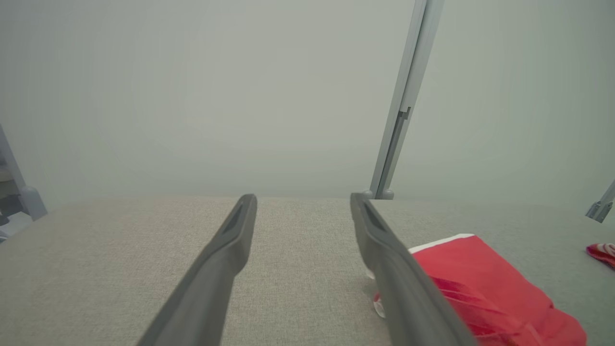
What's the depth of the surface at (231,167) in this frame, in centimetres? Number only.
65.6
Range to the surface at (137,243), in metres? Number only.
0.277
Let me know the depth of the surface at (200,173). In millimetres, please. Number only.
651
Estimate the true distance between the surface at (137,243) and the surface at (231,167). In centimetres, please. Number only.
39.6
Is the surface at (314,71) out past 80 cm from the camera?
no
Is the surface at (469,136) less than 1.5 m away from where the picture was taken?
yes
